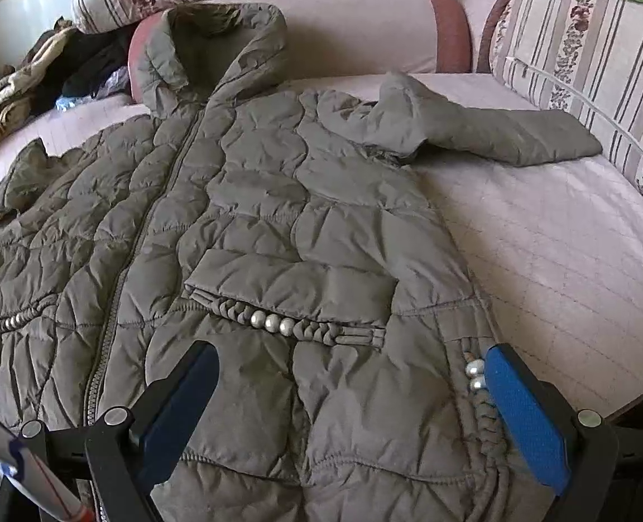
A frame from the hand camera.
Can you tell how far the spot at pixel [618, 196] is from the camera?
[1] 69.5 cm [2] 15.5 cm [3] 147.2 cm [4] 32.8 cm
[4] 32.8 cm
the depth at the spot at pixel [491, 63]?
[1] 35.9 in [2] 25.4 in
[2] 25.4 in
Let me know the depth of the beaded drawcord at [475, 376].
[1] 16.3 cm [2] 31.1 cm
[1] 16.3 cm
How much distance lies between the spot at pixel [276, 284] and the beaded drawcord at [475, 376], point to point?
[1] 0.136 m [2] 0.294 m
[1] 0.136 m
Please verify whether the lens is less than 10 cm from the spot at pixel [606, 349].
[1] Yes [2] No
[2] No
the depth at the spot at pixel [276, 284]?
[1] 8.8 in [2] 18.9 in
[1] 8.8 in
